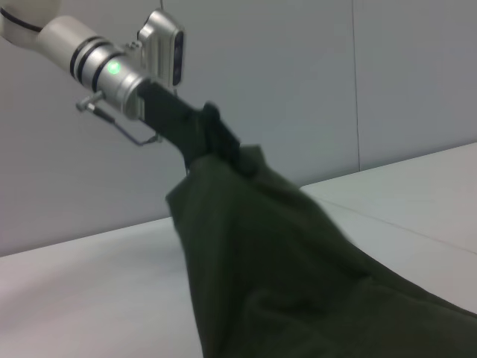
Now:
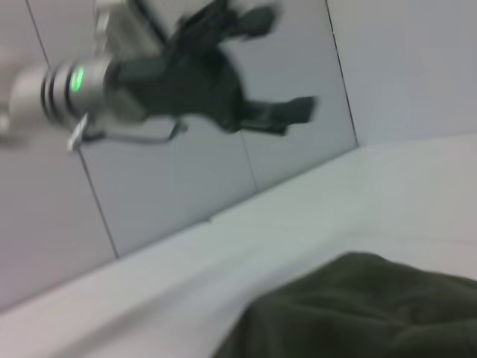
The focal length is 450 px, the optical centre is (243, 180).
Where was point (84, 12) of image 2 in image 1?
out of view
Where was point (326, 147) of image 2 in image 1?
[453, 131]
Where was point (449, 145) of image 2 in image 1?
out of view
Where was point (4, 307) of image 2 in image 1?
[74, 237]
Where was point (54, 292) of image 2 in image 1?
[124, 233]
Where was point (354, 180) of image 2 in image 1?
out of view
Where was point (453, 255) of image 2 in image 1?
out of view
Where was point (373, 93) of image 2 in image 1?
out of view
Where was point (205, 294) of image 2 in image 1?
hidden
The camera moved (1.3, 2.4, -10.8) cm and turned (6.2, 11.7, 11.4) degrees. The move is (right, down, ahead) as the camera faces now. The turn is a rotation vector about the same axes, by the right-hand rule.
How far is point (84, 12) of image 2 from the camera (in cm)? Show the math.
In image 1: out of view, so can't triangulate
Depth by eye ≈ 87.9 cm
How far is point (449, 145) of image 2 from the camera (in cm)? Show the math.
In image 1: out of view, so can't triangulate
Depth by eye ≈ 104.2 cm
